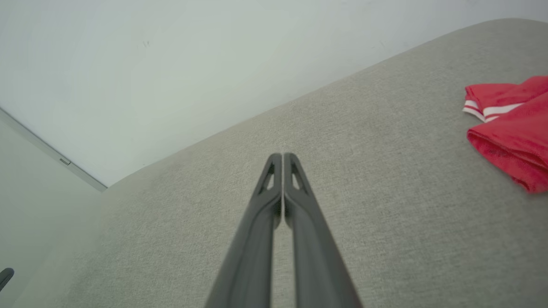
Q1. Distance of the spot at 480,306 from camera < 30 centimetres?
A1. yes

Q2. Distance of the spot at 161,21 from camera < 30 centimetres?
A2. no

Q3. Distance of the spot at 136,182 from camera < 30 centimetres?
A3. no

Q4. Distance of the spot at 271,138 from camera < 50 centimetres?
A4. yes

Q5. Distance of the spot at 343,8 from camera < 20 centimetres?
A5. no

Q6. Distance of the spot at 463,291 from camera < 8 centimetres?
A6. no

